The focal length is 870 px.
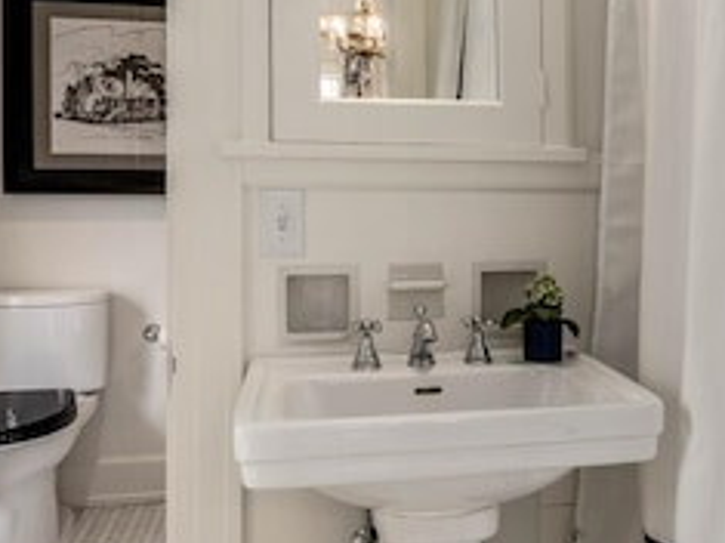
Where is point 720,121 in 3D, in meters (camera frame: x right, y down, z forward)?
(0.52, -0.21, 1.17)

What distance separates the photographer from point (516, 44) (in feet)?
5.43

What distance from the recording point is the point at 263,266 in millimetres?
1659

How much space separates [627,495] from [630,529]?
60mm

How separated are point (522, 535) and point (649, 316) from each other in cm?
56

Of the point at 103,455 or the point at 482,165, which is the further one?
the point at 103,455

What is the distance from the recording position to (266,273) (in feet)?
5.45

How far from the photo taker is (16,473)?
8.87 feet

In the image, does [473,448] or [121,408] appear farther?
[121,408]

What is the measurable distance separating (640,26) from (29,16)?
92.5 inches

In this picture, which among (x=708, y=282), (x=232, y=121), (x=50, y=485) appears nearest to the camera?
(x=708, y=282)

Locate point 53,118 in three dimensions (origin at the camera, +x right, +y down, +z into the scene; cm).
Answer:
(-104, -55, 323)

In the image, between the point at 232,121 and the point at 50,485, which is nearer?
the point at 232,121

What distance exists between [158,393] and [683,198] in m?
2.39

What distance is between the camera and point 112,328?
3.32 metres

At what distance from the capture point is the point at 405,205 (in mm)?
1670

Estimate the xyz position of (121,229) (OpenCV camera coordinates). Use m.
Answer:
(-0.83, -0.16, 3.30)

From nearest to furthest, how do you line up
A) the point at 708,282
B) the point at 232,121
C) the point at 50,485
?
the point at 708,282 < the point at 232,121 < the point at 50,485

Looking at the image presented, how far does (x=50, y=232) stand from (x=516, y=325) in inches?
84.3

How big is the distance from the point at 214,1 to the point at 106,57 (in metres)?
1.76

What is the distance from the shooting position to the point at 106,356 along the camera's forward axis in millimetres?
3249

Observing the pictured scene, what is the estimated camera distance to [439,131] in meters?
1.65

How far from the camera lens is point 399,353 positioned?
1693 millimetres
